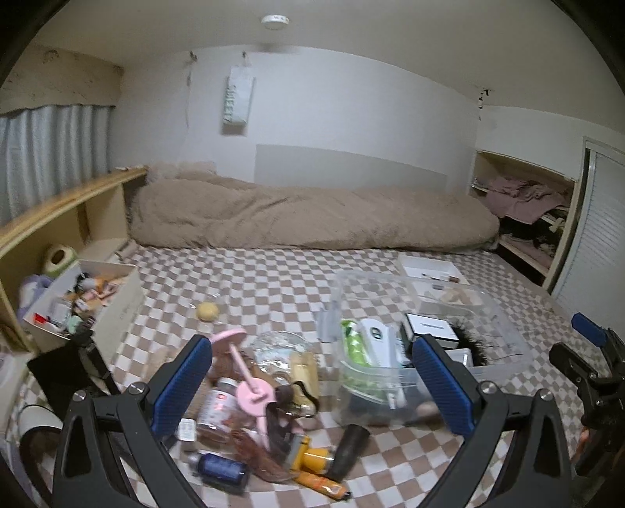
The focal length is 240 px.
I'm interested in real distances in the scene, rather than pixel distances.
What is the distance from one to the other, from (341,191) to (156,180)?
87.2 centimetres

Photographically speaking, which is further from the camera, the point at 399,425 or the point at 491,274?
the point at 491,274

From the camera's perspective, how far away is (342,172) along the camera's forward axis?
117.8 centimetres

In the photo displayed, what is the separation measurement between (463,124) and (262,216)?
1.385 m

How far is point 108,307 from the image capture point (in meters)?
0.381

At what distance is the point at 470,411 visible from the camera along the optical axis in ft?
0.191

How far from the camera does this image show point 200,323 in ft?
1.839

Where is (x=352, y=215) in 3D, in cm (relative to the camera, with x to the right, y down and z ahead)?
(18.1, -22.5, 100.7)

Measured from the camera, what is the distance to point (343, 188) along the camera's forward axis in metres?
1.219

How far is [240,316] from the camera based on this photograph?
0.606m

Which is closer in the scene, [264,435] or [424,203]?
[264,435]

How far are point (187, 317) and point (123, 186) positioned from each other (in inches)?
29.53

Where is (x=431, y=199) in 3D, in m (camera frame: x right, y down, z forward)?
(0.667, -0.376, 1.164)

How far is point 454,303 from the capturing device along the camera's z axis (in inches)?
19.02

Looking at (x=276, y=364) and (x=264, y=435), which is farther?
(x=276, y=364)

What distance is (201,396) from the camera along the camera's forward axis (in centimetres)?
34.6

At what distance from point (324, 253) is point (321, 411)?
26.43 inches

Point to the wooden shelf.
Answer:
[58, 206]
